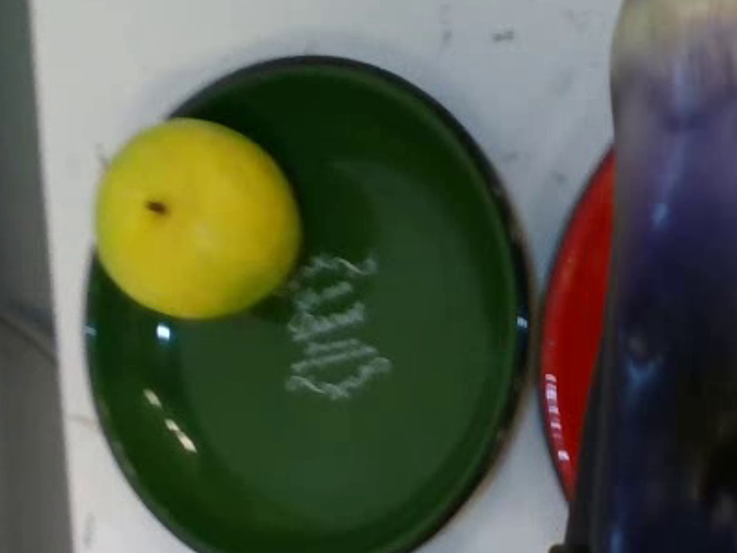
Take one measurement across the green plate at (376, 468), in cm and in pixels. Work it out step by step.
Actual size ~ 21.9 cm
Edges: (188, 537), (438, 114)
Size in pixels = sqrt((438 - 188)**2 + (537 - 114)**2) = 491 px
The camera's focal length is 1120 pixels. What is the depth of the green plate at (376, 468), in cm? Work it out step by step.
Depth = focal length * actual size / size in pixels = 1120 * 21.9 / 491 = 50.0 cm
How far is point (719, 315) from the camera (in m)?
0.151
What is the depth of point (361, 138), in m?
0.484
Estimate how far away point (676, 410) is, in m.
0.153
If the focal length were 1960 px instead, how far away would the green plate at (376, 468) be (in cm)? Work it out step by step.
Depth = focal length * actual size / size in pixels = 1960 * 21.9 / 491 = 87.4 cm
